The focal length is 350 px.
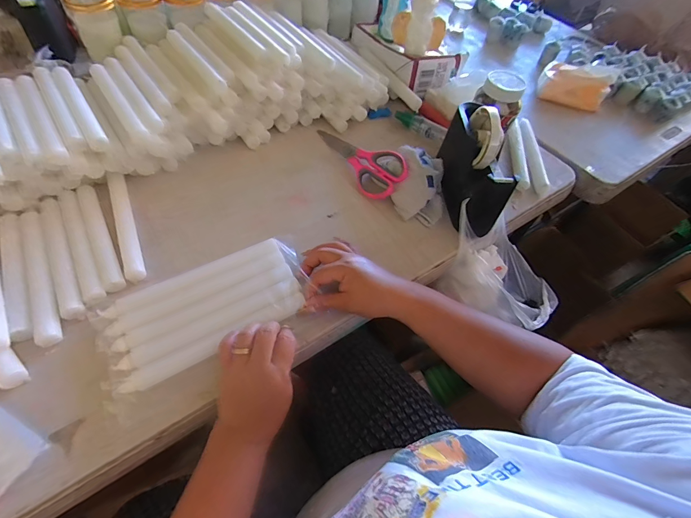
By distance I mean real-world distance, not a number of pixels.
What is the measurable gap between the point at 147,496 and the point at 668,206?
75.85 inches

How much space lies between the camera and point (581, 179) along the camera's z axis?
0.65 m

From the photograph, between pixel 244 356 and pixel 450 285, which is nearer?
pixel 244 356

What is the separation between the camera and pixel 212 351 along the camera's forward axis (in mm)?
373

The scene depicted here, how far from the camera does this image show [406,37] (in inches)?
27.96

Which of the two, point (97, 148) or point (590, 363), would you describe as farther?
point (97, 148)

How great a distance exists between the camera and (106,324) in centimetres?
37.9

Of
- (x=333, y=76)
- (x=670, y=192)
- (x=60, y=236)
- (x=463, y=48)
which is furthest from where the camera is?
(x=670, y=192)

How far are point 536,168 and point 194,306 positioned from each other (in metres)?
0.58

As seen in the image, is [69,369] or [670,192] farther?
[670,192]

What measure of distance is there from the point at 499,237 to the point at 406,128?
277mm

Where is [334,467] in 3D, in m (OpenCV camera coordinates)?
(-0.015, 0.287, 0.475)

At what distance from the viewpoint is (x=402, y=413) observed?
489 millimetres

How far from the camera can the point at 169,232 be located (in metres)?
0.46

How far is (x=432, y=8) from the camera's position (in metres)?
0.66

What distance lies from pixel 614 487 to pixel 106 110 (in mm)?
674

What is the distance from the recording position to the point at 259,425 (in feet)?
1.06

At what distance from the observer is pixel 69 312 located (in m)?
0.38

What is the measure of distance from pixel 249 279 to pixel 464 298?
31.4cm

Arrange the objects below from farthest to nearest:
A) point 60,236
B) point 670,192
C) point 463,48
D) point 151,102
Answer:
point 670,192
point 463,48
point 151,102
point 60,236

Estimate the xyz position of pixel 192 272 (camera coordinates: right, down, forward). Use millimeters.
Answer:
(-188, 17, 425)

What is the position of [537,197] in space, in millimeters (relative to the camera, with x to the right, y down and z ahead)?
(323, -104, 580)

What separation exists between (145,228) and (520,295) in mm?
576
